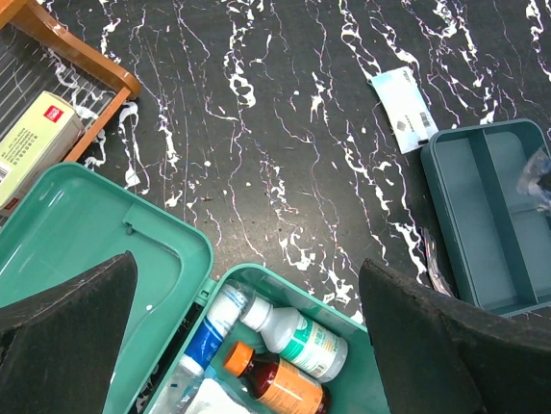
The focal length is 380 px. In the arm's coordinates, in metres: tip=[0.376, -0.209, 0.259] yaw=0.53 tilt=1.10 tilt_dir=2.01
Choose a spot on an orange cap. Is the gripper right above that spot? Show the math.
Orange cap: pixel (240, 353)
Spot straight below the gripper: (217, 280)
Error right in the image: about 0.031 m
Error up in the image: about -0.061 m
Image right, in the arm's axes = (cos(yaw), sin(yaw)) = (cos(0.53), sin(0.53)) = (0.863, 0.506)
Image up, in the arm's axes = (-sin(yaw), cos(yaw)) = (-0.506, 0.863)
Move = error right * image right + error up * image up = 0.031 * (0.863, 0.506) + (-0.061) * (-0.506, 0.863) = (0.058, -0.037) m
New position = tip + move = (0.376, -0.209) + (0.058, -0.037) = (0.434, -0.246) m
Distance to move = sqrt(0.058^2 + (-0.037)^2) = 0.069 m
Lined up (within 0.02 m)? 0.069 >= 0.02, so no
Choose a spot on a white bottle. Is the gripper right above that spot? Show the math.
White bottle: pixel (291, 335)
Spot straight below the gripper: (217, 280)
Error right in the image: about 0.076 m
Error up in the image: about -0.044 m
Image right, in the arm's axes = (cos(yaw), sin(yaw)) = (cos(0.53), sin(0.53)) = (0.863, 0.506)
Image up, in the arm's axes = (-sin(yaw), cos(yaw)) = (-0.506, 0.863)
Move = error right * image right + error up * image up = 0.076 * (0.863, 0.506) + (-0.044) * (-0.506, 0.863) = (0.088, 0.000) m
New position = tip + move = (0.376, -0.209) + (0.088, 0.000) = (0.464, -0.209) m
Distance to move = sqrt(0.088^2 + 0.000^2) = 0.088 m
Lined up (within 0.02 m)? 0.088 >= 0.02, so no
